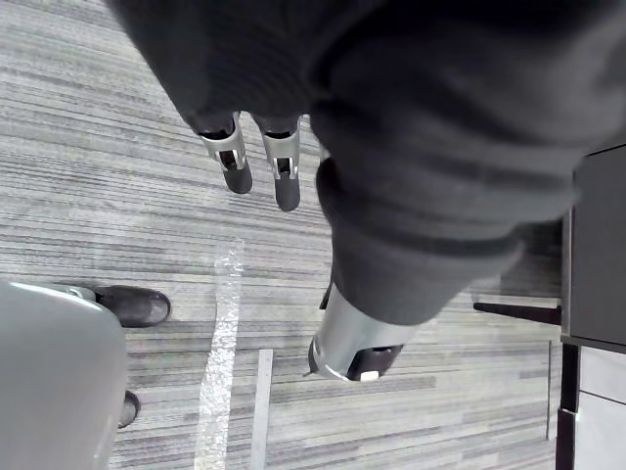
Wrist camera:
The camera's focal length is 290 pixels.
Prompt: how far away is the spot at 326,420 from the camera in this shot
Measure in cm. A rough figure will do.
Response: About 66 centimetres.

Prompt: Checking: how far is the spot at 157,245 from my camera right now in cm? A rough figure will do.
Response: About 54 centimetres.

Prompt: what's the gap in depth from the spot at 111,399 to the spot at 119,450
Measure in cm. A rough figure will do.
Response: About 32 centimetres.

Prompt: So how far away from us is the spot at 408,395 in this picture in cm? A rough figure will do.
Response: About 75 centimetres.

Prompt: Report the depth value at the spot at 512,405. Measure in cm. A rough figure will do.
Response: About 94 centimetres.

